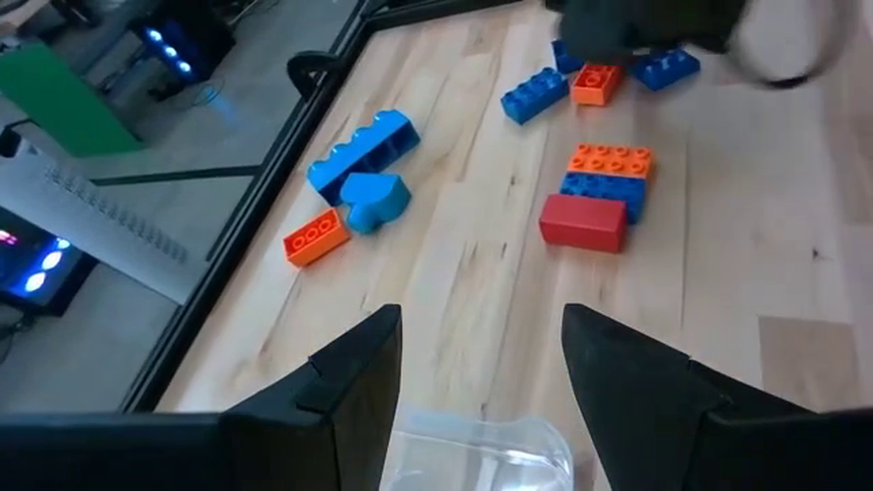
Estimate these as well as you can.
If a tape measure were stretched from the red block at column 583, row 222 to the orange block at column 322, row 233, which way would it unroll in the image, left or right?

left

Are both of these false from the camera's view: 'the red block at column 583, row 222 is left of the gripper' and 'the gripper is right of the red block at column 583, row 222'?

yes

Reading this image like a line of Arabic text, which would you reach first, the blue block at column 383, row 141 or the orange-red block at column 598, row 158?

the orange-red block

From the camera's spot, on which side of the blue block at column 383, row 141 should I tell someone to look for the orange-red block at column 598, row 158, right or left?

right

